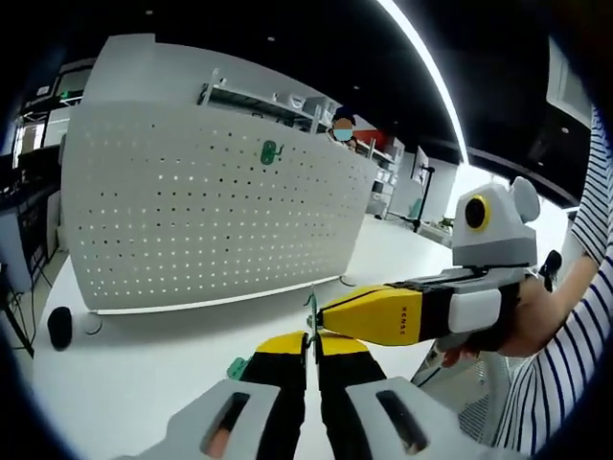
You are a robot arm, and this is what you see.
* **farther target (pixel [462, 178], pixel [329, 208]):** pixel [462, 178]
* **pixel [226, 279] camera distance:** 0.383 metres
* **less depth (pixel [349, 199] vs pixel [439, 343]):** pixel [439, 343]
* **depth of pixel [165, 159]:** 0.231 metres
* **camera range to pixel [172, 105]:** 0.202 metres
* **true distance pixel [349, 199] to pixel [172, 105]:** 0.453 metres
